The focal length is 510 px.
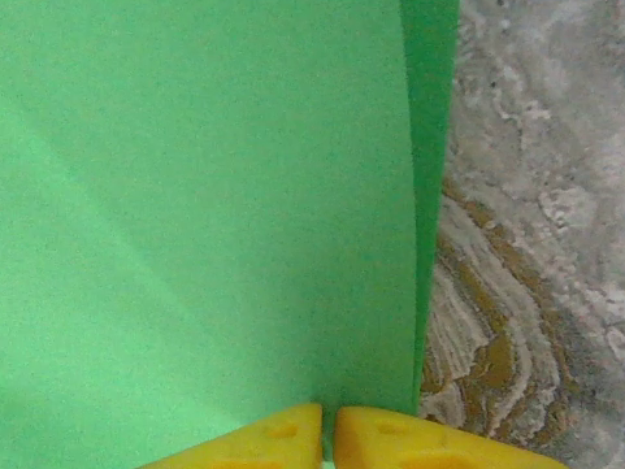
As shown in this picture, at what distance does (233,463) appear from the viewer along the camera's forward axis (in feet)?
0.234

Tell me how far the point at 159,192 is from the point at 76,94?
0.066 feet

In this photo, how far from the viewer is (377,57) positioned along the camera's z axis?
64 mm

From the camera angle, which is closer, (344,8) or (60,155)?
(344,8)

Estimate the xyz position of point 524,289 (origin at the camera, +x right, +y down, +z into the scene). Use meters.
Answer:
(0.030, 0.008, 0.071)

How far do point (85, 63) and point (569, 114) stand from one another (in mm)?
70

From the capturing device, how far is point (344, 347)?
8.2 cm

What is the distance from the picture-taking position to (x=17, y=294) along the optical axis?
0.105m

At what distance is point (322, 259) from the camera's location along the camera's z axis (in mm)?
77

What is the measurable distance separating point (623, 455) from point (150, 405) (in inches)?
3.36

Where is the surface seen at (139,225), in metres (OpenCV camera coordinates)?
(-0.029, -0.002, 0.088)

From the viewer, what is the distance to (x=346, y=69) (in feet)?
0.217

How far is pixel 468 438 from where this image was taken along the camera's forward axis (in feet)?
0.238

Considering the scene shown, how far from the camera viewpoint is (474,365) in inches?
3.06

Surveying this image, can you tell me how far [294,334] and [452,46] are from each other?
50 millimetres

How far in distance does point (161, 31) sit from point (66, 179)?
3.3 cm

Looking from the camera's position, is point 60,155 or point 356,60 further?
point 60,155

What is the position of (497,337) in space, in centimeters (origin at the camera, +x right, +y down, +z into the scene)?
(2.8, 1.5, 7.5)

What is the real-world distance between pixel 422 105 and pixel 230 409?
6.6 cm

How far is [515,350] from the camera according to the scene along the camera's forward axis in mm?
74

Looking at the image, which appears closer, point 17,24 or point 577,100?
point 577,100
